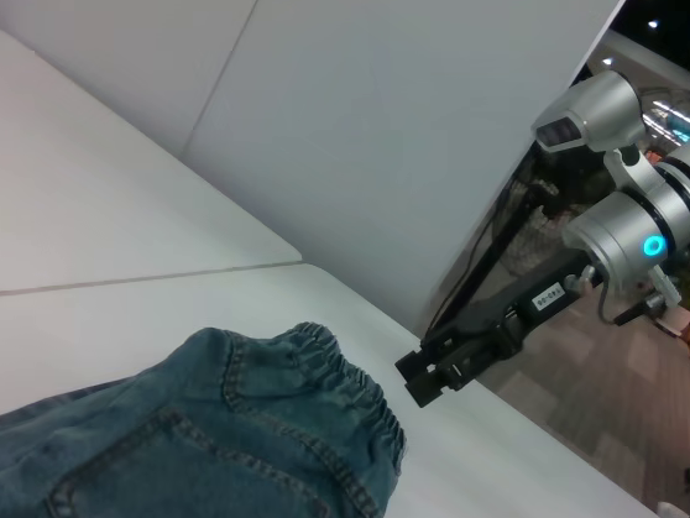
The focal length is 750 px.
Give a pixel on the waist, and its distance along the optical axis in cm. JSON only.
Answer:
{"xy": [340, 391], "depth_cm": 50.6}

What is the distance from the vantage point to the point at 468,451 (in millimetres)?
635

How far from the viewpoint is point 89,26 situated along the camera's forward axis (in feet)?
3.39

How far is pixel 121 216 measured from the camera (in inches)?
27.48

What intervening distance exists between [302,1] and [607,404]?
9.440 ft

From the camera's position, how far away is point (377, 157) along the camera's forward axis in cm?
89.4

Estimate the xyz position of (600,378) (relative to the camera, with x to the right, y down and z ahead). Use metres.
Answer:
(1.234, 0.582, 3.662)

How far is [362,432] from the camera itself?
49.0 cm

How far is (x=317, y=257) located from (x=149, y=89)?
33.1cm

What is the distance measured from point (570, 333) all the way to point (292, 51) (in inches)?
139.11

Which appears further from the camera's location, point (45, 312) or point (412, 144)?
point (412, 144)

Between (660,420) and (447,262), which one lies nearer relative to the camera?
(447,262)

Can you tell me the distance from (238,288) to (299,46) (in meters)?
0.38

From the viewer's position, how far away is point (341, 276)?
3.006ft

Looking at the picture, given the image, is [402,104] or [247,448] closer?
[247,448]

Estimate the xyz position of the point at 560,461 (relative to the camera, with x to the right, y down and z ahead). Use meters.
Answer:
(0.207, 0.195, 0.726)

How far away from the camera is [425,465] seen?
576 mm

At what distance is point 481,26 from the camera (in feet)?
2.76
